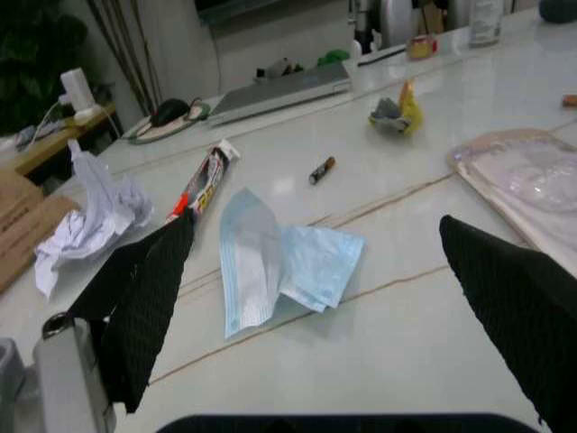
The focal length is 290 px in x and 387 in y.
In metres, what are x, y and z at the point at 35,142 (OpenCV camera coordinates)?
(-1.038, -0.240, 1.195)

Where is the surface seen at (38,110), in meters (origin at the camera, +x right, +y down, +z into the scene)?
(-1.710, -0.562, 1.991)

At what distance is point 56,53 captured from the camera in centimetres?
204.7

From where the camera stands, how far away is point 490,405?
15.1cm

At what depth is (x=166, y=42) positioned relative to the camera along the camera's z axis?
2.330m

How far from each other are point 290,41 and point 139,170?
1993 millimetres

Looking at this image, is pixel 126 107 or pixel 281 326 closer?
pixel 281 326

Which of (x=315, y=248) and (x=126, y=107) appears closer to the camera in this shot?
(x=315, y=248)

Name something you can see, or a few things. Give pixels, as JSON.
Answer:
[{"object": "face mask", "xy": [284, 261]}]

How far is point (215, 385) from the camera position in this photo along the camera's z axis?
196mm

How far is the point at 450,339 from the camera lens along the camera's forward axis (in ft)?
0.592

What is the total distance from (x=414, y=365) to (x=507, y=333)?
0.097 metres

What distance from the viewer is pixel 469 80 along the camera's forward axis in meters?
0.469

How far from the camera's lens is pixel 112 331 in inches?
2.76

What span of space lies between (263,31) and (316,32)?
1.344ft

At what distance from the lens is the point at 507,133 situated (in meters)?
0.321

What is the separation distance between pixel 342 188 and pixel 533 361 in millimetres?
260

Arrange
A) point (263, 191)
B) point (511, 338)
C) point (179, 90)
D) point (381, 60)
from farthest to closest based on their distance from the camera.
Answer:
point (179, 90) → point (381, 60) → point (263, 191) → point (511, 338)
